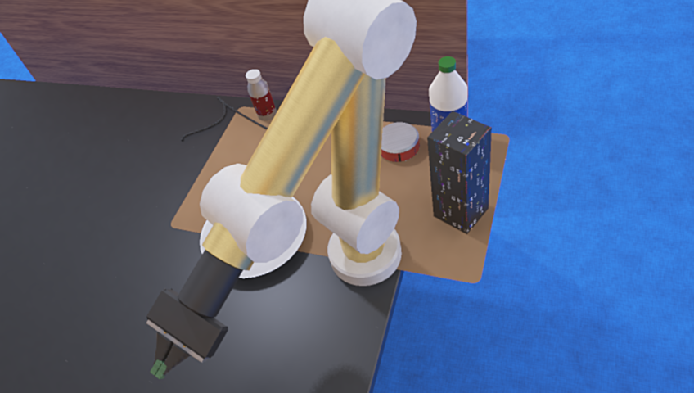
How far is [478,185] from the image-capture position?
0.99 metres

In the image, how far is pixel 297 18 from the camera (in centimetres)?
148.9

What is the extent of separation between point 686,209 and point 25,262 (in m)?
1.82

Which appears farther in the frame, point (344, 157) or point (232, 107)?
point (232, 107)

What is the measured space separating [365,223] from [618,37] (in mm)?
1965

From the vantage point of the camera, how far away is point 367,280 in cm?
100.1

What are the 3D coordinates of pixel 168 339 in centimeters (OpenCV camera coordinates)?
(-24.1, 19.3, 80.0)

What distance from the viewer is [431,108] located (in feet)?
3.61

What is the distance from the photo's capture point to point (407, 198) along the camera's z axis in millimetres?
1123

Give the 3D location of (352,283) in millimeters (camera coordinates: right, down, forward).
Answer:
(9, 150, 1018)

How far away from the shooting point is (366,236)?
91.4 centimetres

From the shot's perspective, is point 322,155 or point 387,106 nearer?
point 322,155

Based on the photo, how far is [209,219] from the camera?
0.81 meters

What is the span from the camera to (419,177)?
3.778 ft

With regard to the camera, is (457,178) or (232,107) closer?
(457,178)

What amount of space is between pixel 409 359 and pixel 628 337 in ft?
1.97

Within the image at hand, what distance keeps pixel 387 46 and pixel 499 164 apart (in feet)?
1.64
